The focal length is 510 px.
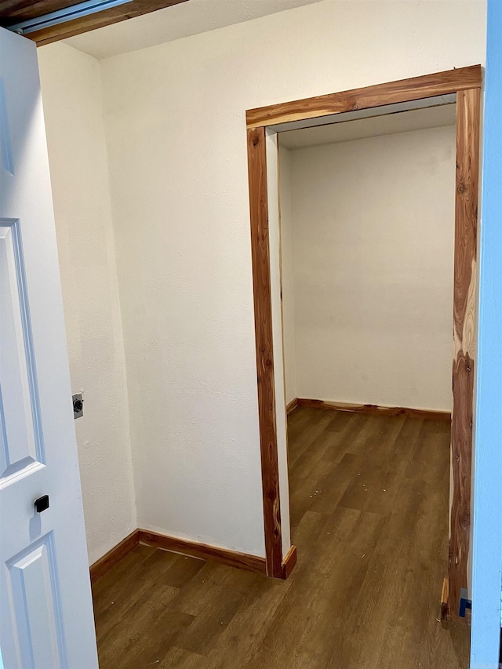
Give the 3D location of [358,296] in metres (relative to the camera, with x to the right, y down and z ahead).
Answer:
(0.97, -0.34, 4.62)

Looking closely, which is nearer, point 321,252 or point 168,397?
point 168,397

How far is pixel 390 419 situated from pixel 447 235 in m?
1.65

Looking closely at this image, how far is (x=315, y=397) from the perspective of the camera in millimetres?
4938

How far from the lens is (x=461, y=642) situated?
196cm

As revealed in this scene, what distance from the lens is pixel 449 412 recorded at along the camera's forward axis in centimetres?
440

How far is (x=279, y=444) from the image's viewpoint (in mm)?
2346

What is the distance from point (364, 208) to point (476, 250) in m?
2.80

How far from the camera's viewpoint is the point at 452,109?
11.6 feet

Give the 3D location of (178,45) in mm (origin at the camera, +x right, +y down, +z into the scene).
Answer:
(-315, -1252, 2205)

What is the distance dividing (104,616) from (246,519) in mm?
740

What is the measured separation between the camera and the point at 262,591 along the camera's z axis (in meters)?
2.31

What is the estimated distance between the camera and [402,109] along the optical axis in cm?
193

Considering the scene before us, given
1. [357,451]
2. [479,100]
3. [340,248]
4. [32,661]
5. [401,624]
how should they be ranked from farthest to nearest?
[340,248] > [357,451] > [401,624] > [479,100] > [32,661]

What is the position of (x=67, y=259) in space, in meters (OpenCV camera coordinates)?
(-0.81, -0.33, 2.25)

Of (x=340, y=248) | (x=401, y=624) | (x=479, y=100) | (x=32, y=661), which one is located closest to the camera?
(x=32, y=661)

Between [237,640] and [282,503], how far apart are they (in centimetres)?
60

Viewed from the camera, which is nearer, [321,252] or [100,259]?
[100,259]

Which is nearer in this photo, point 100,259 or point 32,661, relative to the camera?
point 32,661

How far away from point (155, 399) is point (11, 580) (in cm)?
136

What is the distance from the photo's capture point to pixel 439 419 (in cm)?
440

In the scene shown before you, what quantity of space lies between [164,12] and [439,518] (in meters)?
2.80

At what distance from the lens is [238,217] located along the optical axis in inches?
86.8
